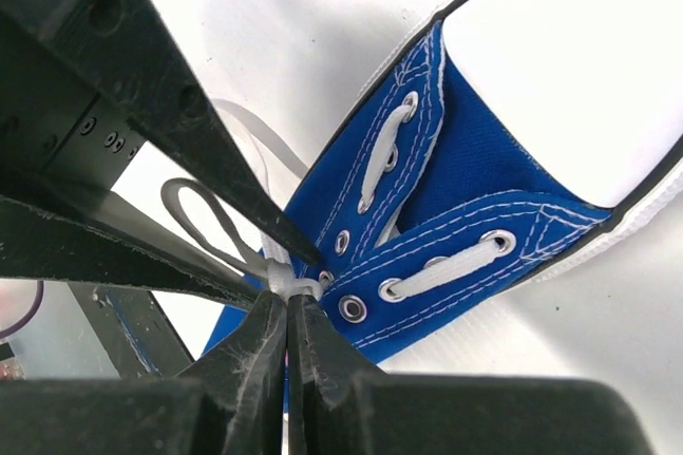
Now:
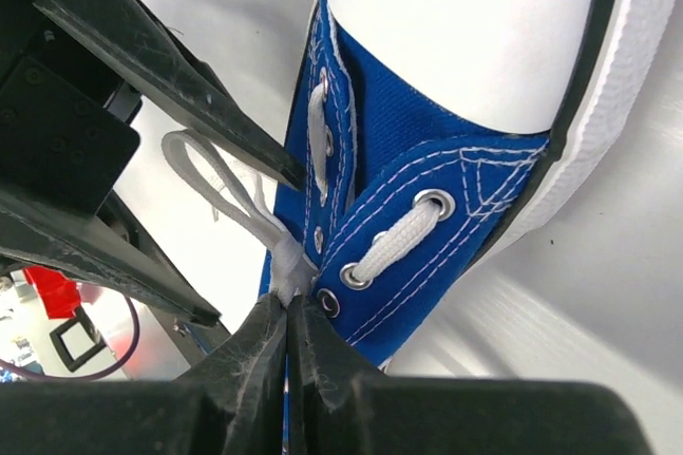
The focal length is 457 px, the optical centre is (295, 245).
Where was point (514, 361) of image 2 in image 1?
hidden
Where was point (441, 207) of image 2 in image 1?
[502, 246]
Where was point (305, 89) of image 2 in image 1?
[376, 103]
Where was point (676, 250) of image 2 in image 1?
[648, 318]
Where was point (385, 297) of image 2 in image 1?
[414, 310]
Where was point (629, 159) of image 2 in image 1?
[635, 241]
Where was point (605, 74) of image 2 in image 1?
[673, 178]
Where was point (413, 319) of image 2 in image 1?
[428, 334]
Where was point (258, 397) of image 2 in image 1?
on the gripper
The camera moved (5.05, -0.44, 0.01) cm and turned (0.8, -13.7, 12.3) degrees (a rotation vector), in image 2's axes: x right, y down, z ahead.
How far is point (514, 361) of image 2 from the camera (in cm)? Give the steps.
In image 1: hidden, so can't triangulate
Depth ≈ 16.4 cm
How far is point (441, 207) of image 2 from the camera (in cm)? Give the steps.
In image 1: (502, 246)
Lens distortion: small
With the camera's turn undone = (502, 246) rotated by (-0.8, 13.7, -12.3) degrees = (647, 189)
Shift in x = 647 − 441 = 206 px
Pixels from centre = 647 − 295 = 352 px
Depth = (focal length × move right − pixels from centre × move ahead) ÷ shift = (457 × 5.05 − 352 × 0.01) ÷ 206 = (2307.85 − 3.52) ÷ 206 = 2304.33 ÷ 206 = 11.2 cm
